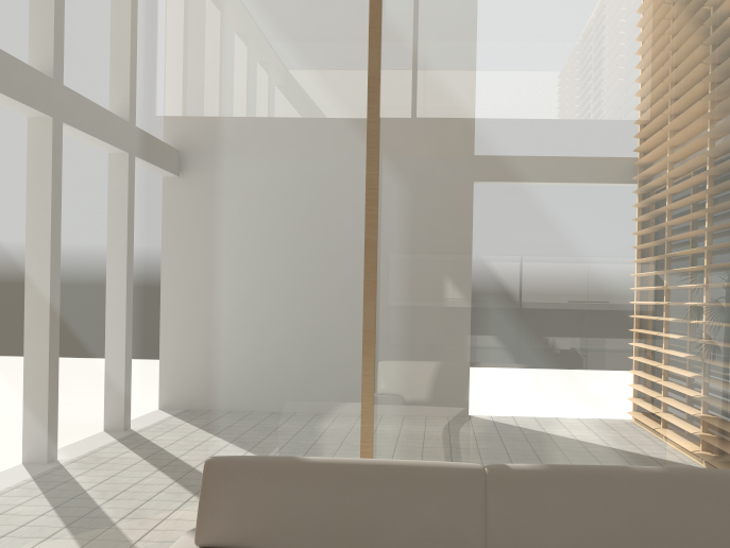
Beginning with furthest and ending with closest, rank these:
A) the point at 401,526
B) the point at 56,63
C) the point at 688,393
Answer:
1. the point at 56,63
2. the point at 688,393
3. the point at 401,526

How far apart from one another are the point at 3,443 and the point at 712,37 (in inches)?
128

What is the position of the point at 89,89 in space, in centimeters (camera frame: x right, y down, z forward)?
(-111, -74, 386)

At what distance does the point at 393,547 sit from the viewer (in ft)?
9.16

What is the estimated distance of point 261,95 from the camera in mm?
3805

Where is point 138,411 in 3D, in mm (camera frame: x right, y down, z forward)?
(-911, 555, 3810)

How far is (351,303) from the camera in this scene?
3756mm

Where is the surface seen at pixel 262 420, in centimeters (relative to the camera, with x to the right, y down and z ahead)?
(-41, 59, 377)

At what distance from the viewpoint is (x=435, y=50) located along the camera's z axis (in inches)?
147

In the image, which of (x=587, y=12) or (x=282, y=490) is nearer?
(x=282, y=490)

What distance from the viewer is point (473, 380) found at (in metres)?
3.68

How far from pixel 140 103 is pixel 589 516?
2362 millimetres

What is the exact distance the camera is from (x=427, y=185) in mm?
3718

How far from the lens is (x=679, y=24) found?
3659 mm

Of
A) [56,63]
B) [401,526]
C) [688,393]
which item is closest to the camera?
[401,526]

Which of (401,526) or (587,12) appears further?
(587,12)

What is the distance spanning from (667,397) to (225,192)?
192 centimetres

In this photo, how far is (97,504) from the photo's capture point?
3.81 m

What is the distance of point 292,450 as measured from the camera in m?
3.76

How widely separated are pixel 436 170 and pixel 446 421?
989mm

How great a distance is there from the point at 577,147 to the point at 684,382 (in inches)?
39.8

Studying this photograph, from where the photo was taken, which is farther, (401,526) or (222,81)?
(222,81)

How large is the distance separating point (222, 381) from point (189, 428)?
23 centimetres
